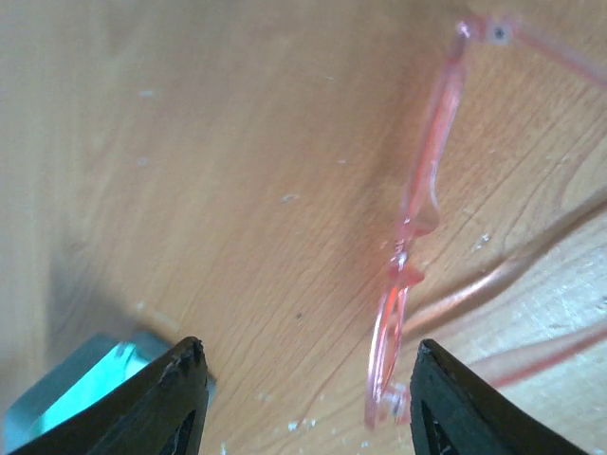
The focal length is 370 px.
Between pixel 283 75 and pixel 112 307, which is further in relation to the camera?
pixel 112 307

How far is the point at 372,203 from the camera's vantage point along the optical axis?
15.5cm

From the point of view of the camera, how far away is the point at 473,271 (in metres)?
0.149

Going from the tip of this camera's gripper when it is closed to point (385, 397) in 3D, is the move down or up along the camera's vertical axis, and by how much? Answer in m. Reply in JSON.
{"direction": "down", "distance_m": 0.057}

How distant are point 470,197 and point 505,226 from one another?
0.055 ft

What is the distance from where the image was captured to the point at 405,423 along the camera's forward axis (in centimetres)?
19.4

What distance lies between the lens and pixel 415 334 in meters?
0.171

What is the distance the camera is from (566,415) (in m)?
0.157

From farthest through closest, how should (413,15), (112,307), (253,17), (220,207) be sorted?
1. (112,307)
2. (220,207)
3. (253,17)
4. (413,15)

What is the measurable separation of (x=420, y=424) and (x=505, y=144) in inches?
3.75

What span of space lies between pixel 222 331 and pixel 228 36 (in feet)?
0.520

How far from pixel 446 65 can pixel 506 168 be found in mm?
42

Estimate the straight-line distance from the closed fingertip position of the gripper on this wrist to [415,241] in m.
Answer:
0.078

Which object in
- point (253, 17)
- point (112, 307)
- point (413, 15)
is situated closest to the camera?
point (413, 15)

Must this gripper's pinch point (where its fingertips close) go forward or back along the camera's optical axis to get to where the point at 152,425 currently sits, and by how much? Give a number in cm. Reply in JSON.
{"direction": "back", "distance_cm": 2.9}

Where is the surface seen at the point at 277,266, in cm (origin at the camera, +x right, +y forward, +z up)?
(-1.3, 18.7, -2.1)

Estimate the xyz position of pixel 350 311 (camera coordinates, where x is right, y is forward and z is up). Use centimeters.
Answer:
(2.3, 18.0, -4.1)

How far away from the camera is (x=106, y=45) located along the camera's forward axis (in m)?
0.176

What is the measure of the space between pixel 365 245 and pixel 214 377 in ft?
0.486

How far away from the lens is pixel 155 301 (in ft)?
0.774

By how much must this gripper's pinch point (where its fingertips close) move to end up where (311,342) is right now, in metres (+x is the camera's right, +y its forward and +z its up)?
(0.003, 0.102, -0.030)

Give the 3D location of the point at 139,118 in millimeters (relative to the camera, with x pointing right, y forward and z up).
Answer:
(-82, 184, 54)

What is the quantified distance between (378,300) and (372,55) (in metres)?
0.104

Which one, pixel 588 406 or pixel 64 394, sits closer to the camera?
pixel 588 406

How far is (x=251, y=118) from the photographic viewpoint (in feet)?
0.527

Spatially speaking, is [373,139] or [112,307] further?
[112,307]

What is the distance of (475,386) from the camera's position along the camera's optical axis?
0.068 meters
